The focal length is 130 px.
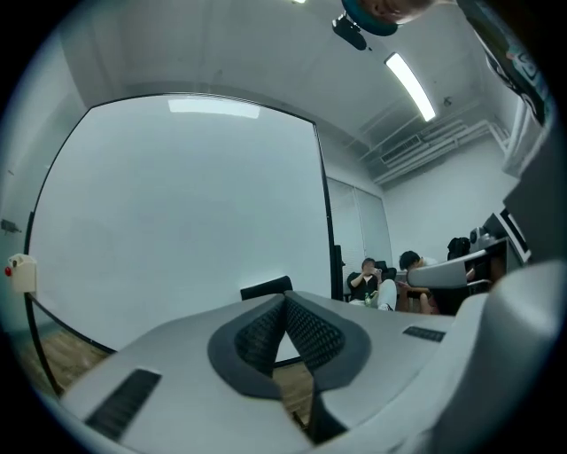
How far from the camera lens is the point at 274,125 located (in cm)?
42.5

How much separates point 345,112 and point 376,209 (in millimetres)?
2089

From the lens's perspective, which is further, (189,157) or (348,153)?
(348,153)

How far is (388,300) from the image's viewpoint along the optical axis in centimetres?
92.1

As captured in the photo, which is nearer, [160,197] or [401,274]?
[160,197]

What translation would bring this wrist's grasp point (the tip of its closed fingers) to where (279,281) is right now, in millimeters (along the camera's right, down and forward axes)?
(-15, 65, 161)

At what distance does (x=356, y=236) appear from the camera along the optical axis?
2.050 metres

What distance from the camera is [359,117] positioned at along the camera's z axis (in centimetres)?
189.5

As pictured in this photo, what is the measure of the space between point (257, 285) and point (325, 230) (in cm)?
24.5

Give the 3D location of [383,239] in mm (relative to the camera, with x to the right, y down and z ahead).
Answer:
(2132, 301, 2449)

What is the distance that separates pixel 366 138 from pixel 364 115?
59.0cm

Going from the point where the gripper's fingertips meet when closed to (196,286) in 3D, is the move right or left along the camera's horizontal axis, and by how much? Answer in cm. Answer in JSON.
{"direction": "left", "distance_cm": 18.7}

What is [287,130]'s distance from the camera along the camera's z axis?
442mm

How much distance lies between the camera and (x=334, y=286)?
352 millimetres

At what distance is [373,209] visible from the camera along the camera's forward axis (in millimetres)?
2531

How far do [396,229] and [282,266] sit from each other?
3401 millimetres

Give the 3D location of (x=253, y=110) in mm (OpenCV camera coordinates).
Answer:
(-111, -443, 413)

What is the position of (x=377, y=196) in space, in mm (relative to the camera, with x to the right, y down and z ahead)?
(2259, -699, 2757)

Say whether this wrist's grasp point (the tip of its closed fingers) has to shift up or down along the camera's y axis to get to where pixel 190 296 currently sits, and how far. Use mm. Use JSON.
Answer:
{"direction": "down", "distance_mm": 93}

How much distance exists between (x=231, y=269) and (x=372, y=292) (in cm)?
166.7

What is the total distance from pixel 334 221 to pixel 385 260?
5.412 feet

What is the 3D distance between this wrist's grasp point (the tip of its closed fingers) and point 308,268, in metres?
0.245

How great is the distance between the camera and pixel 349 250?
1.894 metres

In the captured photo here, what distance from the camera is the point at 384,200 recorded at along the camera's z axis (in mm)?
2873

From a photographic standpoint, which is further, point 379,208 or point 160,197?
point 379,208

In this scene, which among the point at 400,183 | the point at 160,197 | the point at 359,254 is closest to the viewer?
the point at 160,197

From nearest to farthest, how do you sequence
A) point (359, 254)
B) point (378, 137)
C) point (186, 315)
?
point (186, 315) → point (359, 254) → point (378, 137)
